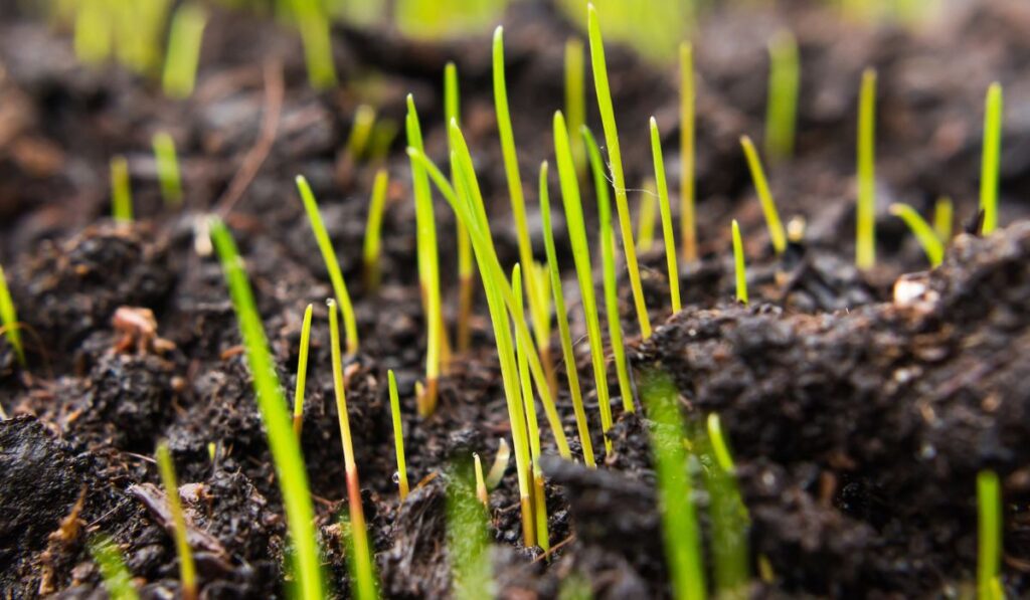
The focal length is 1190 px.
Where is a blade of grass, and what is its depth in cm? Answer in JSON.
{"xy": [330, 261], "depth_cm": 15.1}
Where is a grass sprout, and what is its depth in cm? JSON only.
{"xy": [582, 268], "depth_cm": 13.1}
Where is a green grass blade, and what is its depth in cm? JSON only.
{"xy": [666, 215], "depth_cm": 13.0}
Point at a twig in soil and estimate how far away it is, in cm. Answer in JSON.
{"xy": [261, 143], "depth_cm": 21.2}
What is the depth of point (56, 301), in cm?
17.0
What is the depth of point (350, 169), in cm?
20.6
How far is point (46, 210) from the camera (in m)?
0.210
